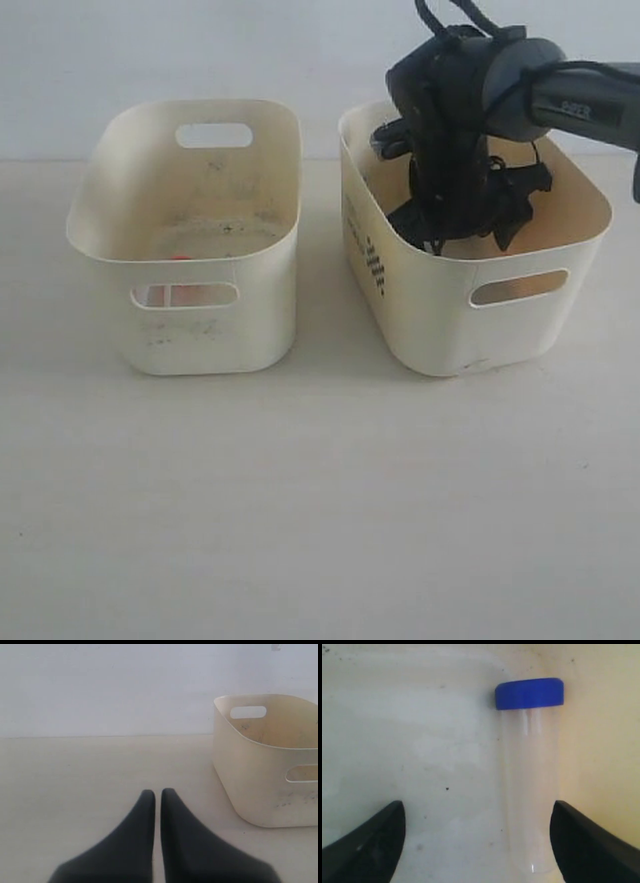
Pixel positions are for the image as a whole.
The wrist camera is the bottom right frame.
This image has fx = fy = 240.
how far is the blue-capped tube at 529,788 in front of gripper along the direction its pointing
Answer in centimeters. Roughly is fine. 3
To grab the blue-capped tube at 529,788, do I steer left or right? right
